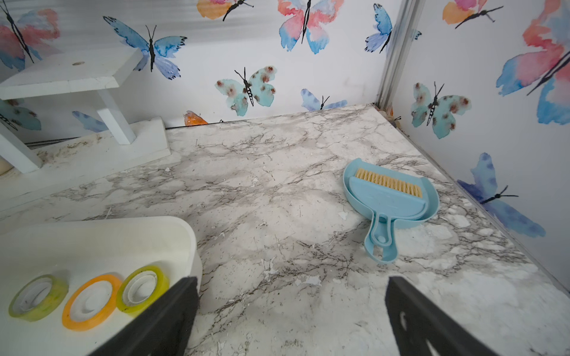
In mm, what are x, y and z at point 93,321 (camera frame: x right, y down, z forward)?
(-207, 145, 214)

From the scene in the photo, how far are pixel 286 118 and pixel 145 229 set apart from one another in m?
0.370

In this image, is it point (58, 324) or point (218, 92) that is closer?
point (58, 324)

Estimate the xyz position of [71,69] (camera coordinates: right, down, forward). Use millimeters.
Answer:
(-327, -152, 303)

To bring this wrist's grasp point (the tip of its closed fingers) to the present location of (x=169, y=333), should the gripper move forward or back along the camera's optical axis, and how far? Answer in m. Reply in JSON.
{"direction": "back", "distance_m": 0.017}

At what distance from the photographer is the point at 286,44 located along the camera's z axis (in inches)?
17.80

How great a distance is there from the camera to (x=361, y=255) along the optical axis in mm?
266

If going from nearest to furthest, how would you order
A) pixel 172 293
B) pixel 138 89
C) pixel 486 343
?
pixel 172 293 < pixel 486 343 < pixel 138 89

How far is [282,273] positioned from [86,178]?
1.278ft

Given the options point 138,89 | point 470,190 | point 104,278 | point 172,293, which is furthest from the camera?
point 138,89

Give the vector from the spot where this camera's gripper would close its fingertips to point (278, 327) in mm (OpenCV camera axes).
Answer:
(-10, 101, 120)

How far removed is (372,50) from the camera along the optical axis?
496 mm

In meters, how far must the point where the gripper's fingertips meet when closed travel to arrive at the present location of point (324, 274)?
0.174

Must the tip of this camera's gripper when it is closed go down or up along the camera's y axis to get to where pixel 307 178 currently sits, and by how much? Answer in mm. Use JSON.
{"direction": "up", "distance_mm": 47}

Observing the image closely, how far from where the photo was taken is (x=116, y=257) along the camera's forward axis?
0.267 m

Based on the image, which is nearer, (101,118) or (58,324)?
(58,324)

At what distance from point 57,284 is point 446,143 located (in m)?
0.668

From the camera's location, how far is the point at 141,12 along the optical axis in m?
0.373

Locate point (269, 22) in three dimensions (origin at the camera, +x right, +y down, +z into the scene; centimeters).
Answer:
(-3.6, -30.5, 42.1)

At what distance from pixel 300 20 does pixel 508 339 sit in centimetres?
56.0

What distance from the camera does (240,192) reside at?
343 mm

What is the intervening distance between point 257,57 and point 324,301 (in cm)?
46.2

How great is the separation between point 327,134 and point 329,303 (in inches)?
12.76

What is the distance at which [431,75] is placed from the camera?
17.20 inches

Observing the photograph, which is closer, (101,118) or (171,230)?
(171,230)

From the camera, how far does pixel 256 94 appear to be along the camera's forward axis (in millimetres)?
503

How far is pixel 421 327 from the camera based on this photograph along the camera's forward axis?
0.236 feet
